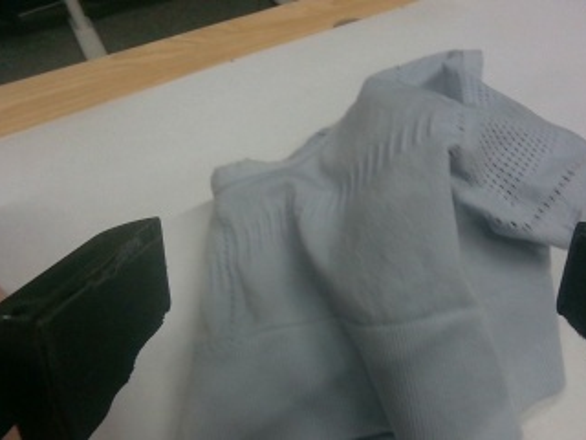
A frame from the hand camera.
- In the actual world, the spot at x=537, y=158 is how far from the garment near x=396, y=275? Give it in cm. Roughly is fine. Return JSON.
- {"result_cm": 9}
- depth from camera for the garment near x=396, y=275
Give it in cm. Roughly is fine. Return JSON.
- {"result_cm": 15}
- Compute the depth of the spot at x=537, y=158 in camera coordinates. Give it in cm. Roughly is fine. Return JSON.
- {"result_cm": 18}
